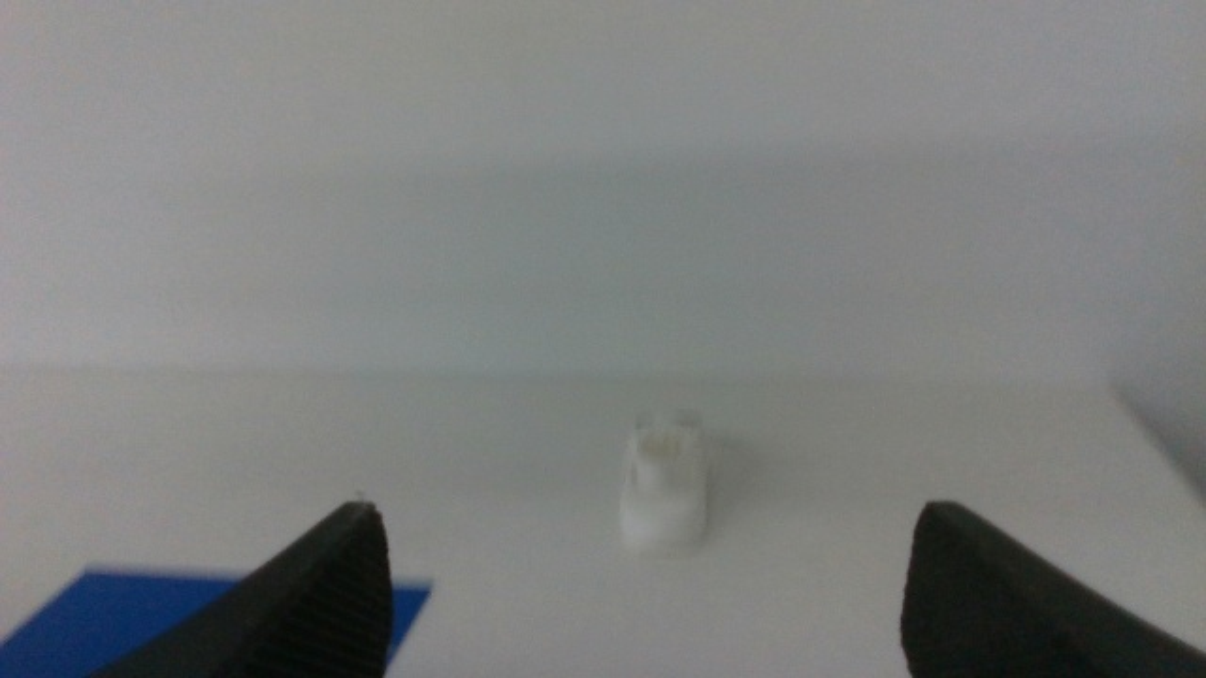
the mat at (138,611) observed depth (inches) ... 17
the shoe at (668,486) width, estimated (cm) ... 5
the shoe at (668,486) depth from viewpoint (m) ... 0.48
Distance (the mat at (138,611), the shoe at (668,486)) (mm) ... 278
